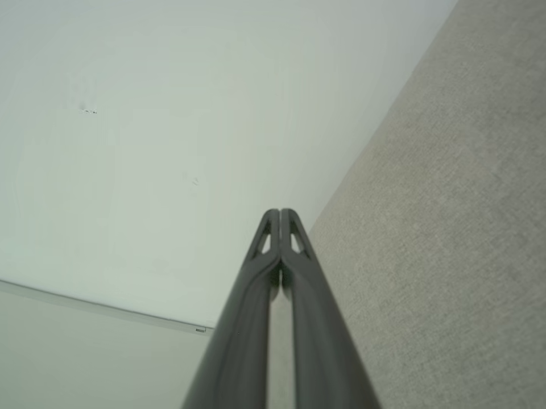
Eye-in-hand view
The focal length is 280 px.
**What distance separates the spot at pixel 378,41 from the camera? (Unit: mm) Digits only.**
475

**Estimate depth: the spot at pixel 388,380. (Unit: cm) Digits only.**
21.0

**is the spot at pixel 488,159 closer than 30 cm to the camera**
Yep

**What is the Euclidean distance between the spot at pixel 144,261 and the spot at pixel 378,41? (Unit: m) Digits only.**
0.854

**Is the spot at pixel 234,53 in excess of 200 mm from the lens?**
Yep

